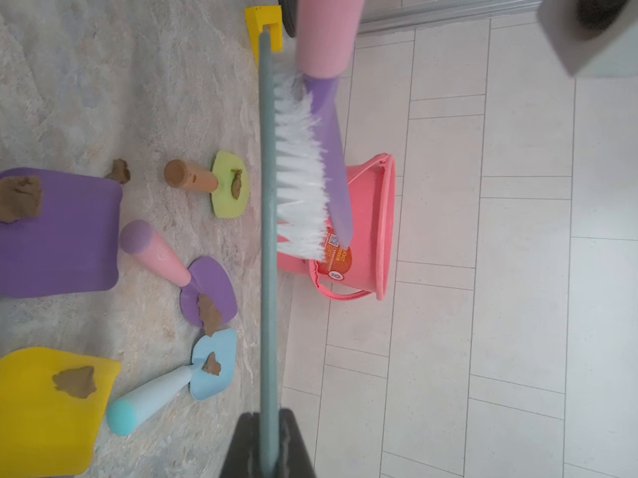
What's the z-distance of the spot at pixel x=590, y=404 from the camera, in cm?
60.1 centimetres
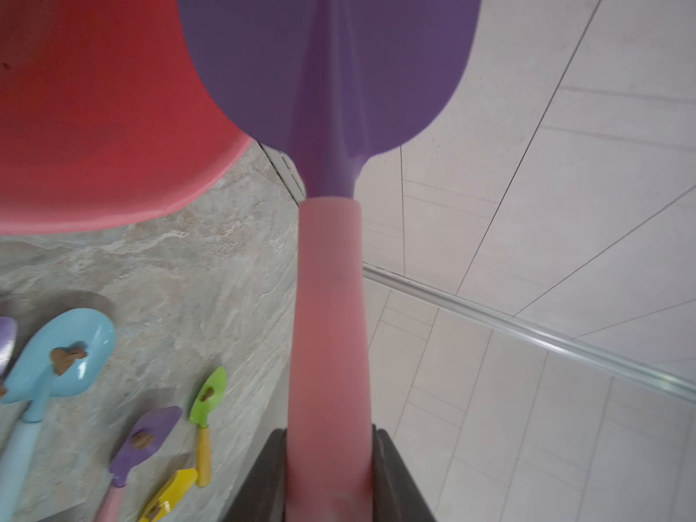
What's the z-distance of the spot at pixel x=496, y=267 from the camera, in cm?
53.6 centimetres
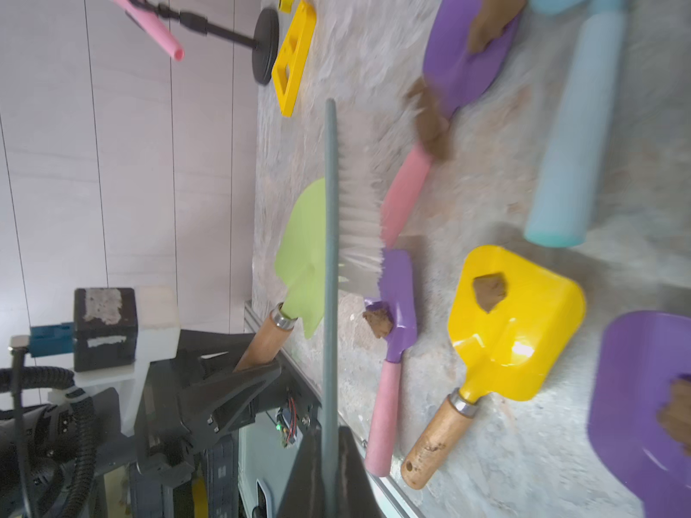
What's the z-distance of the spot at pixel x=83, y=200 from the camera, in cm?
54.5 centimetres
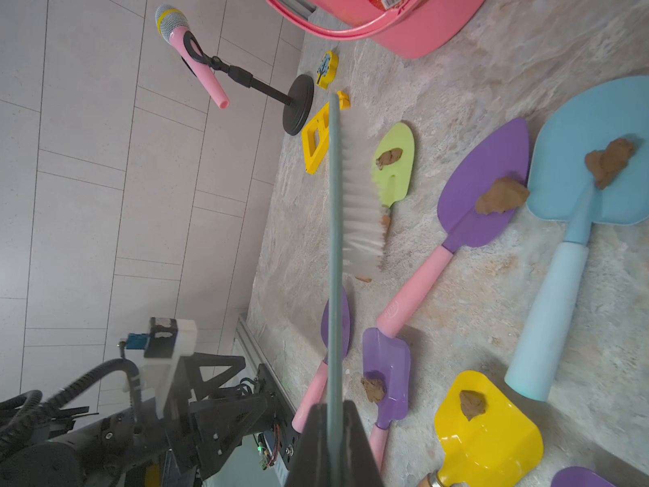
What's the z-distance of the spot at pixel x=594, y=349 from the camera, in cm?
17.6 centimetres
